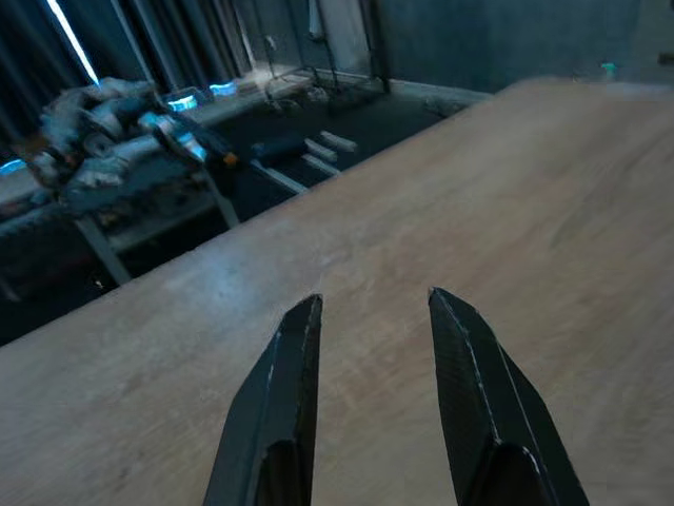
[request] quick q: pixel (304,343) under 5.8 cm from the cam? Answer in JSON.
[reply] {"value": false}
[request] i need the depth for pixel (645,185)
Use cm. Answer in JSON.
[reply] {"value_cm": 33.1}
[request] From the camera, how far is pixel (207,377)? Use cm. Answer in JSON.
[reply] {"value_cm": 27.5}
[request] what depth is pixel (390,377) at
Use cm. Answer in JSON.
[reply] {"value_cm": 24.0}
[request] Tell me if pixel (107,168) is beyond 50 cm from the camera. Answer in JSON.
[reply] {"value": true}
